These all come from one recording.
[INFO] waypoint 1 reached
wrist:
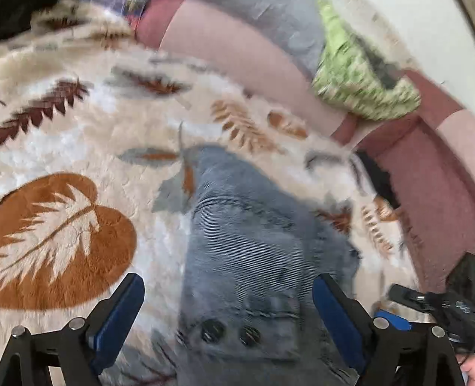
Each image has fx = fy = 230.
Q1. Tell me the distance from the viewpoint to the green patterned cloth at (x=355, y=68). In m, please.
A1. 0.517 m

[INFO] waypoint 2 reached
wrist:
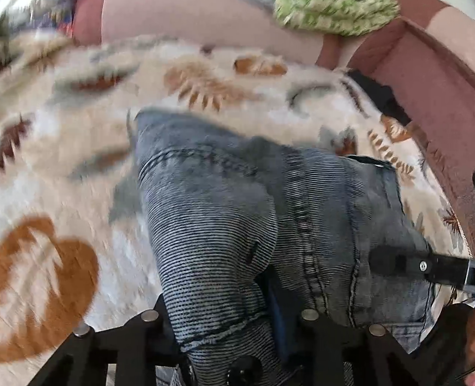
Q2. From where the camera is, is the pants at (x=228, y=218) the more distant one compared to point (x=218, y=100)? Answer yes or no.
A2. No

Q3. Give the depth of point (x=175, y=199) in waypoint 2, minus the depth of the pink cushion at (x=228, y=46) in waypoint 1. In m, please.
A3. -0.443 m

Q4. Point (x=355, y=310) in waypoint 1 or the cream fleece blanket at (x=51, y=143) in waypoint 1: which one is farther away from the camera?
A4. The cream fleece blanket at (x=51, y=143) in waypoint 1

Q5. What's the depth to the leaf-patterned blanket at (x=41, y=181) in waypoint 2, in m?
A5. 0.169 m

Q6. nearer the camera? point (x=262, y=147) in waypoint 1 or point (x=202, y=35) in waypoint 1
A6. Point (x=262, y=147) in waypoint 1

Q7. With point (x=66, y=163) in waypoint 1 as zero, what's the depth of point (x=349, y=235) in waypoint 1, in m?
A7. 0.203 m

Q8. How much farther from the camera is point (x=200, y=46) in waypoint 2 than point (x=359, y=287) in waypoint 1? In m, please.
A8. 0.158 m

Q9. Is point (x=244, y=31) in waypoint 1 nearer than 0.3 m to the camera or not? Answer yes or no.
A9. No

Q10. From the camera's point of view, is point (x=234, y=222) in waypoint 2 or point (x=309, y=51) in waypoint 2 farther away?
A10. Point (x=309, y=51) in waypoint 2

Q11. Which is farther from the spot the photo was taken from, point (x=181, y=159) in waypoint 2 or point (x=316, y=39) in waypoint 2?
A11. Point (x=316, y=39) in waypoint 2

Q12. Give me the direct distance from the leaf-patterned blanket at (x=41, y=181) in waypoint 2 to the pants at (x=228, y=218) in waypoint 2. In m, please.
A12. 0.207 m

